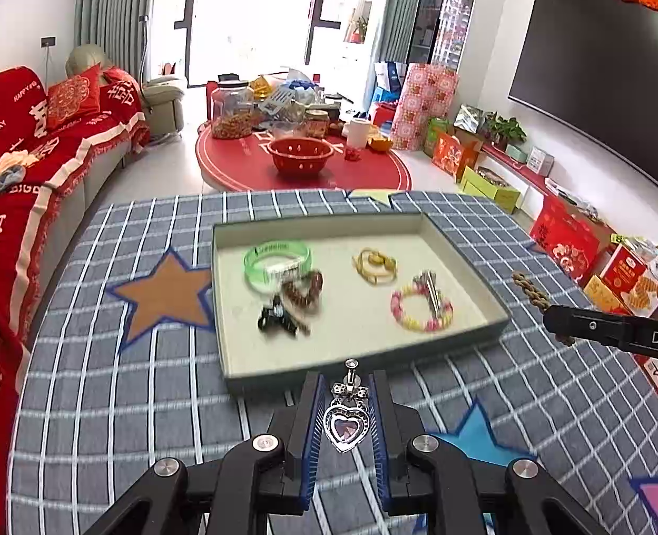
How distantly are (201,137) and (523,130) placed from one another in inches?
86.28

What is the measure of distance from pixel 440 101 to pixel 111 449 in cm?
284.6

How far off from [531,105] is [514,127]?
0.264 m

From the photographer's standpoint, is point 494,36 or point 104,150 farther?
point 494,36

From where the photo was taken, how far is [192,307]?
1.015ft

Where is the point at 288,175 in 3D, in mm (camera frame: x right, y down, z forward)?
(-107, -245, 837)

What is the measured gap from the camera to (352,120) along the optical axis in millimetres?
1072

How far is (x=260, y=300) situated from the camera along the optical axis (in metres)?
0.323

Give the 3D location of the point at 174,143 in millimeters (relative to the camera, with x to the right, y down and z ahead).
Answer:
(-1213, -987, 2217)

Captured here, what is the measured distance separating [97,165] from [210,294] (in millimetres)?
1421

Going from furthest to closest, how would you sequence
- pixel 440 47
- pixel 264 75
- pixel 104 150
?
pixel 440 47, pixel 264 75, pixel 104 150

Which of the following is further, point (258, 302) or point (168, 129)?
point (168, 129)

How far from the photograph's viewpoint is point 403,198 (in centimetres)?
55.4

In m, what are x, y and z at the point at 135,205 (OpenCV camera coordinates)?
(-0.307, -0.104, 0.447)

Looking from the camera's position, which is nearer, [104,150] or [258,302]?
[258,302]

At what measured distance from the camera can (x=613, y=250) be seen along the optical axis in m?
1.183

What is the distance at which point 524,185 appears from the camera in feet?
5.828

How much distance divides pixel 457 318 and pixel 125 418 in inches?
13.53

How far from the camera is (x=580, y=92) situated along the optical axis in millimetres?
1331

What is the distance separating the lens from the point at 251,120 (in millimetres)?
1129

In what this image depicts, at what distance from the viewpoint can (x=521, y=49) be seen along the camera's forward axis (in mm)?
1786

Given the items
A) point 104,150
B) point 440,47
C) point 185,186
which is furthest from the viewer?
point 440,47

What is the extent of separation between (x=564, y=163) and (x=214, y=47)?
4.293 m
